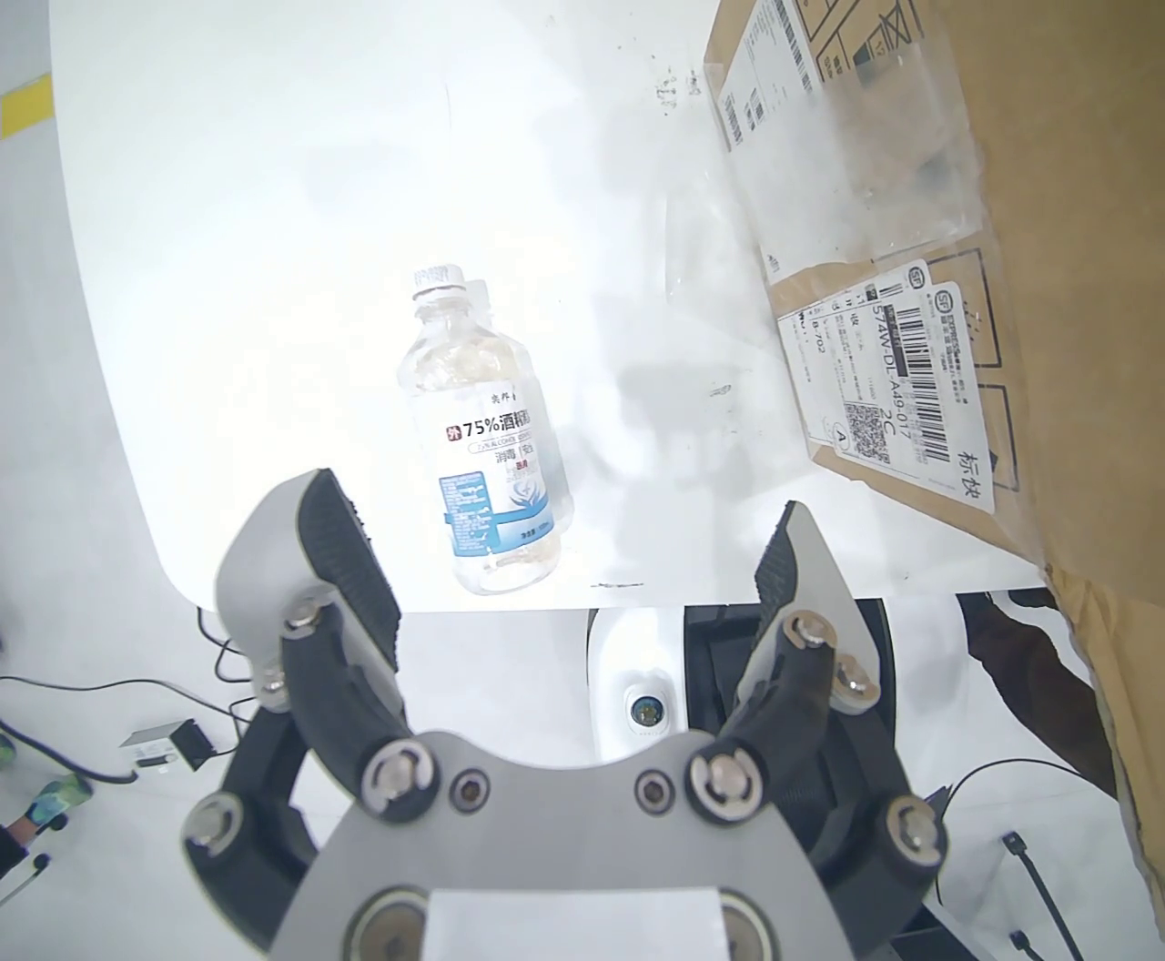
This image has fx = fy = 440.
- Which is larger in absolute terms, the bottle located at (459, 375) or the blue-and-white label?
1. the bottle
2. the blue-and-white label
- 1. the bottle
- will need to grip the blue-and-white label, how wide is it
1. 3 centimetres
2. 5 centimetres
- 2. 5 centimetres
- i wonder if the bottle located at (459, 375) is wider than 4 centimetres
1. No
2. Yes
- 2. Yes
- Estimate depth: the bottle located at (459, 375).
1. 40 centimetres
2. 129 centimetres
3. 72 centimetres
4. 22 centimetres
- 4. 22 centimetres
